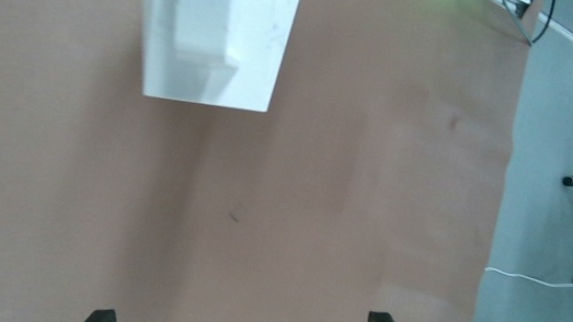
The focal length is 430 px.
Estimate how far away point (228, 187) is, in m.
0.611
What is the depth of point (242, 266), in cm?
61.6
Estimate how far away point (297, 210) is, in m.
0.652
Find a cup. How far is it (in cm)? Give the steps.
Position in the image: (227, 4)
Endpoints: (142, 10), (296, 10)
Apparent size = 296 − 142 = 154 px
Real size ≈ 9.5 cm
Distance from the camera = focal length × real size ÷ apparent size = 430 × 9.5 ÷ 154 = 26.5 cm
